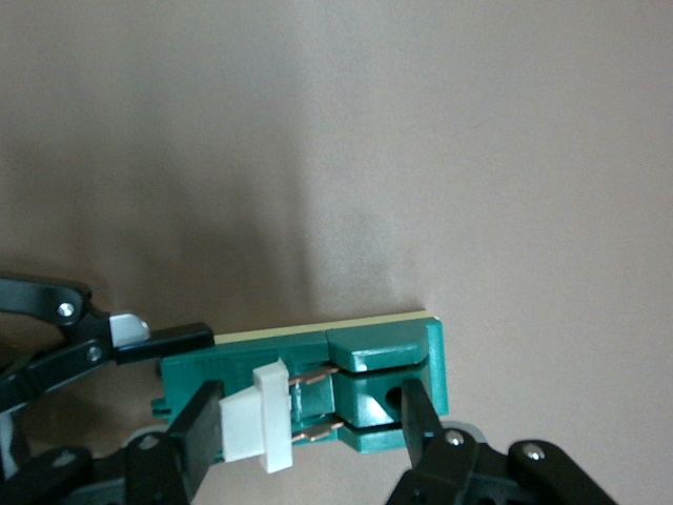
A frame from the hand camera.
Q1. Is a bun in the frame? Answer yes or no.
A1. No

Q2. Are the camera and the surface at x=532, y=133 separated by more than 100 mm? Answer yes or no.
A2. Yes

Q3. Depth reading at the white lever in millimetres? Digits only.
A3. 144

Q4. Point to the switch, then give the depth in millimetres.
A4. x=384, y=352, 154 mm

